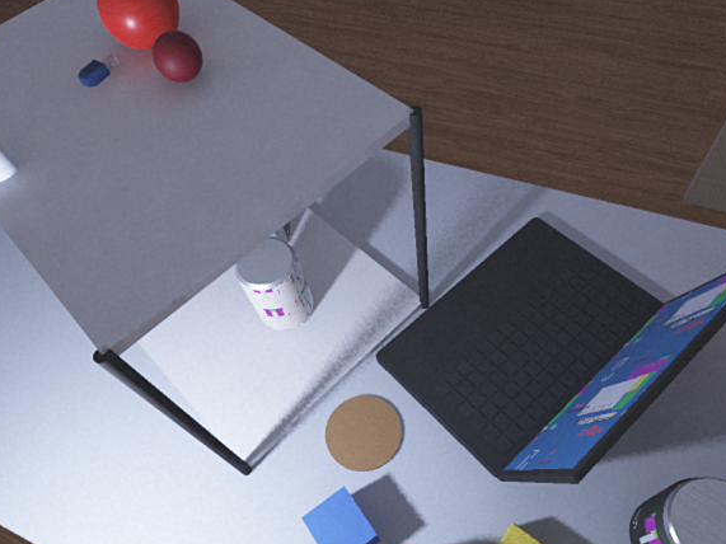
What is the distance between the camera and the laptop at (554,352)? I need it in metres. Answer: about 0.666 meters
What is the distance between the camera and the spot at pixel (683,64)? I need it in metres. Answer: about 1.997 meters
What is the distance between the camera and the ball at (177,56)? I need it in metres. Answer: about 0.495 meters
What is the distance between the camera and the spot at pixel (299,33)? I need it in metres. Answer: about 2.365 meters
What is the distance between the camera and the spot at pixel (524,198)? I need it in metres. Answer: about 0.818 meters
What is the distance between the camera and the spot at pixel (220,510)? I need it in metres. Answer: about 0.624 meters
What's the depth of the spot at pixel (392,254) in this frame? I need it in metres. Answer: about 0.791 meters
